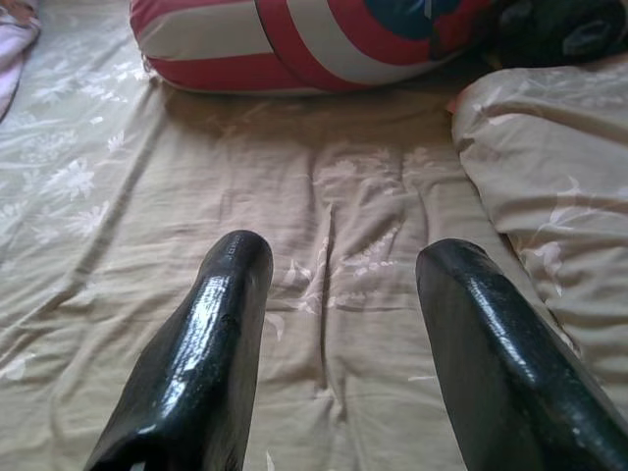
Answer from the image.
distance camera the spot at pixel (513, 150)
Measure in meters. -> About 0.486 m.
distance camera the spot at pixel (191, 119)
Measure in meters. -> About 0.696 m.
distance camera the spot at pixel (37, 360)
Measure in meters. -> About 0.415 m.
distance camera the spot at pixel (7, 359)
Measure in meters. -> About 0.416 m.
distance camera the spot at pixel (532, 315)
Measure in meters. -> About 0.068 m.
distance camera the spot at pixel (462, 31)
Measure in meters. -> About 0.630 m.
